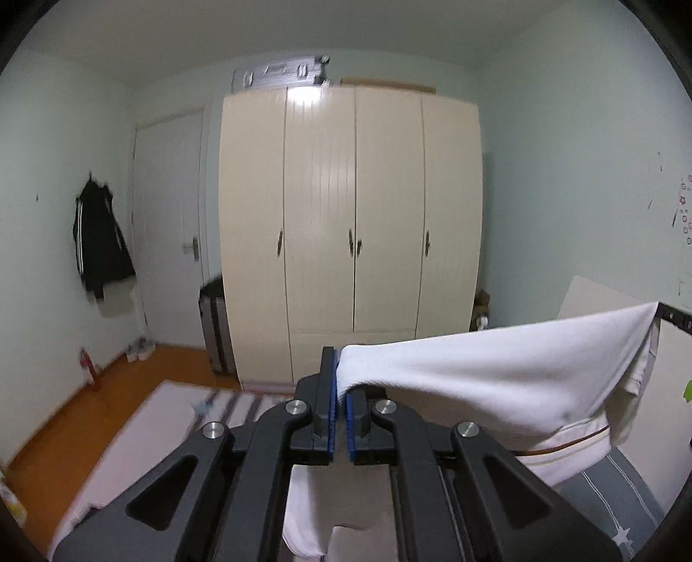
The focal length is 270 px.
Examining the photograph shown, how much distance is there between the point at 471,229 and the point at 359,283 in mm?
774

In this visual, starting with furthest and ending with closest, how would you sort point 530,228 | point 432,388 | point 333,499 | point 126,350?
1. point 126,350
2. point 530,228
3. point 333,499
4. point 432,388

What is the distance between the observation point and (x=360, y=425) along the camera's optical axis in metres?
0.076

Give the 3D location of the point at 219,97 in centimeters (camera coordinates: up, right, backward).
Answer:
(161.7, -105.2, -170.3)

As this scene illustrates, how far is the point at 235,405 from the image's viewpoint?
96.5cm

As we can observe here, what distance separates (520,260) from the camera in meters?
1.588

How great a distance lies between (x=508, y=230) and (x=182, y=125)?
2.888 metres

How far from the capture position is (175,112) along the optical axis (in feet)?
5.591

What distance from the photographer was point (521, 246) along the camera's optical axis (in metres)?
1.575

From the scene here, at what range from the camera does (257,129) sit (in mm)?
1291

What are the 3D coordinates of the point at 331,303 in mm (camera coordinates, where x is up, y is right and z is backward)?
(-111, -53, -1549)

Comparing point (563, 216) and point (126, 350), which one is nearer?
point (563, 216)

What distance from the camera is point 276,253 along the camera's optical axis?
1.468 metres

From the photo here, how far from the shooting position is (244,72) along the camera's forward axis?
4.309 ft

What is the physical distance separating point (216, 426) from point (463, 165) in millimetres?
1710

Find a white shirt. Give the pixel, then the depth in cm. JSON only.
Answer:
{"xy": [489, 376], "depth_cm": 10.5}

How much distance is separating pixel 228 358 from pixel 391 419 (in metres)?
1.952

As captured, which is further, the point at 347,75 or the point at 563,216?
the point at 347,75
